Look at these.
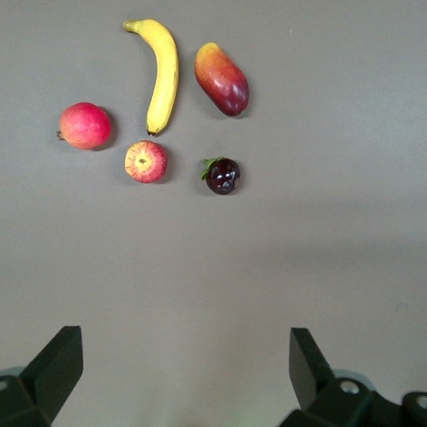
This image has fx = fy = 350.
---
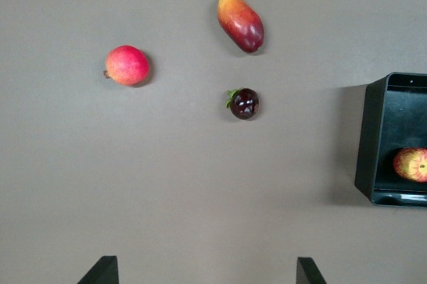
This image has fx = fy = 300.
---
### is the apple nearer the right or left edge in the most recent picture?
right

